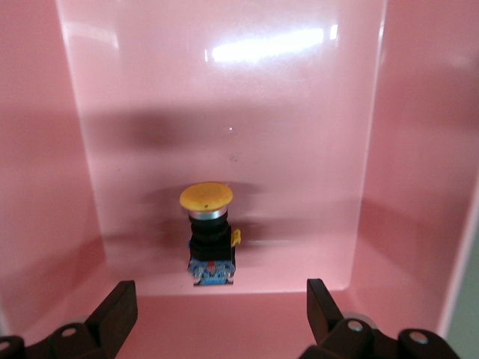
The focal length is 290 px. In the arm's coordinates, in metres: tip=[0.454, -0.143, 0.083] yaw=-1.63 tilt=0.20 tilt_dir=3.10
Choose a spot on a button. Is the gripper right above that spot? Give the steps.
Button: at (209, 236)
Spot straight below the gripper: (225, 233)
Offset right in the image ~ -0.012 m
Offset up in the image ~ 0.001 m
Image right, in the arm's axes = (cos(yaw), sin(yaw)) = (cos(-1.63), sin(-1.63)) = (-0.059, -0.998)
Image up, in the arm's axes = (-sin(yaw), cos(yaw)) = (0.998, -0.059)
Move = offset right * image right + offset up * image up = -0.012 * (-0.059, -0.998) + 0.001 * (0.998, -0.059) = (0.002, 0.012) m
Goal = tip + move = (0.454, -0.143) + (0.002, 0.012) = (0.456, -0.131) m
Length of the move = sqrt(0.002**2 + 0.012**2) = 0.012 m
Lined up (within 0.02 m)? 0.012 < 0.02, so yes
